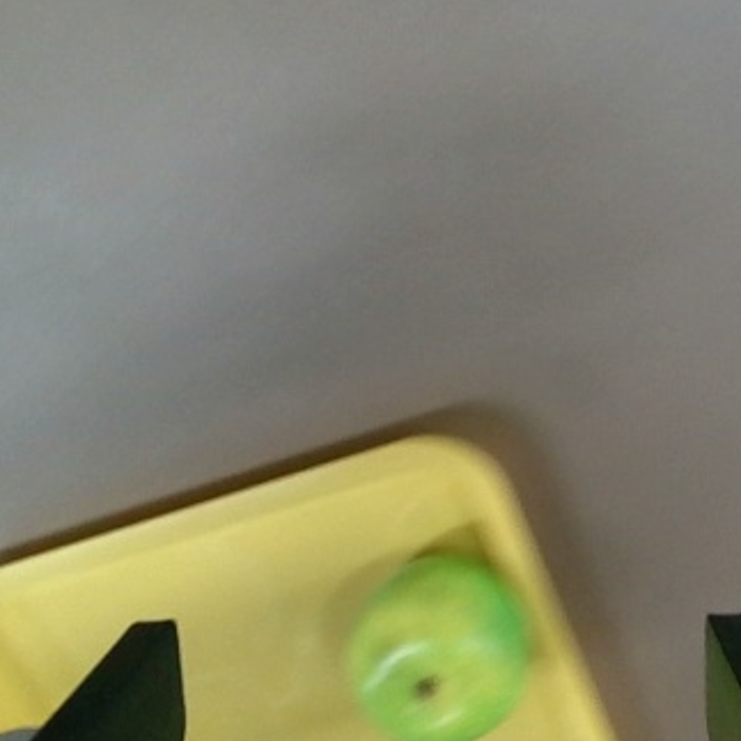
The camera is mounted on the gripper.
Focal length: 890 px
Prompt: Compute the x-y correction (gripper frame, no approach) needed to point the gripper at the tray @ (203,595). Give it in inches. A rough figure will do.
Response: Go 6 in left and 5 in down.

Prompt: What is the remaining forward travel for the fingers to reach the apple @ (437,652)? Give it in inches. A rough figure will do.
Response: About 8 in along the axis.

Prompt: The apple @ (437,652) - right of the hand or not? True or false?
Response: false

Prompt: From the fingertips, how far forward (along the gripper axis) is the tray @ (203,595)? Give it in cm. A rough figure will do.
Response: Approximately 28 cm.

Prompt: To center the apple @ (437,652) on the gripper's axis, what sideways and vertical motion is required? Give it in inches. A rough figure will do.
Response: Go 1 in left and 4 in down.

